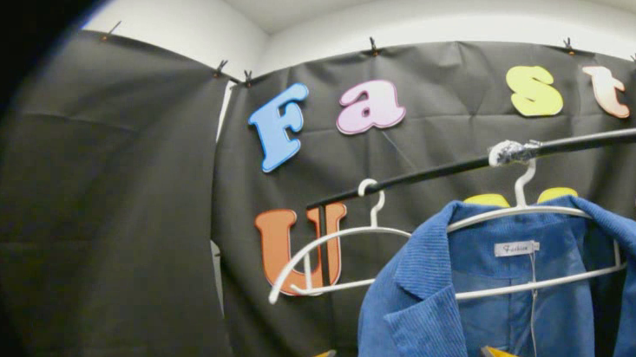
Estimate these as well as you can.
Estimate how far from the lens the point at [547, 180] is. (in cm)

Its depth is about 56.1 centimeters.

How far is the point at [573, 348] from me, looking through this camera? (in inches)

5.7 inches.

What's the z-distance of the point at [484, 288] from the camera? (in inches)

Close to 8.8 inches.

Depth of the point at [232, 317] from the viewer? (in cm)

Its depth is about 81.5 centimeters.

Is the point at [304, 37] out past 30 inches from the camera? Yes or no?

yes

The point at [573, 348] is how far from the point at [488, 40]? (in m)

Estimated: 1.233 meters.

